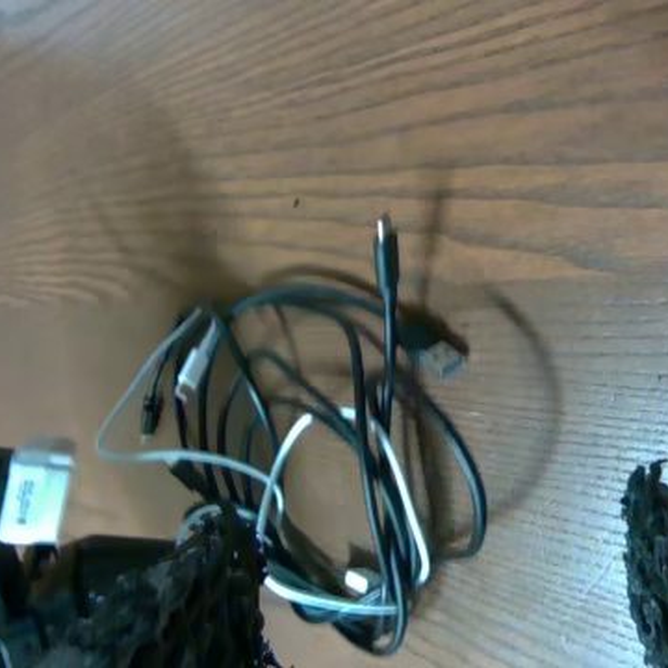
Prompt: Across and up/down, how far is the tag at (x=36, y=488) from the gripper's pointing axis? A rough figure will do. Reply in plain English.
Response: Move the gripper 0.17 m left and 0.10 m down.

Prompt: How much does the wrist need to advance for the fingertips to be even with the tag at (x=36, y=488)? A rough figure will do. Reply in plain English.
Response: About 0.14 m along the axis.

